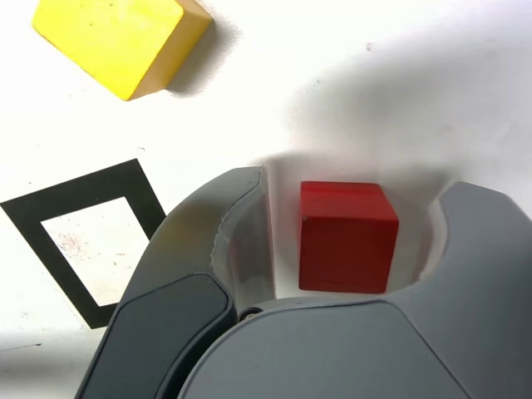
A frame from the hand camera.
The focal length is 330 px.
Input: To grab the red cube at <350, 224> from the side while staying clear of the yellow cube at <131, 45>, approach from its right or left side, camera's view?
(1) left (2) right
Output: (2)
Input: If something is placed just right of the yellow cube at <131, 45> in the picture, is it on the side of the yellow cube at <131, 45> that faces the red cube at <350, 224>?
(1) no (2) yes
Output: (2)
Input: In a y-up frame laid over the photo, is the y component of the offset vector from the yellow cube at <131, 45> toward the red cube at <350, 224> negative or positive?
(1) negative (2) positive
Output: (1)
